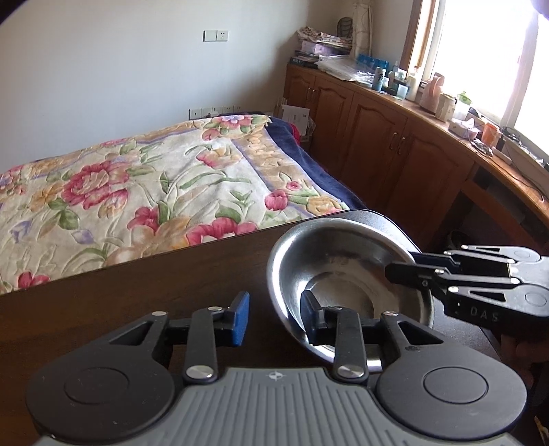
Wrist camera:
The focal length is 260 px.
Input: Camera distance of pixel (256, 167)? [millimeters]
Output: About 752 mm
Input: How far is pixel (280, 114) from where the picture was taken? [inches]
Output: About 62.4 in
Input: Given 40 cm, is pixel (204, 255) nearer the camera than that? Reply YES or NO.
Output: YES
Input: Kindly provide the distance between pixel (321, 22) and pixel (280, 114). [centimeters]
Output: About 82.2 cm
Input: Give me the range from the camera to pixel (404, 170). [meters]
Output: About 0.984 m
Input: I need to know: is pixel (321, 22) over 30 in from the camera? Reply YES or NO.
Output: YES
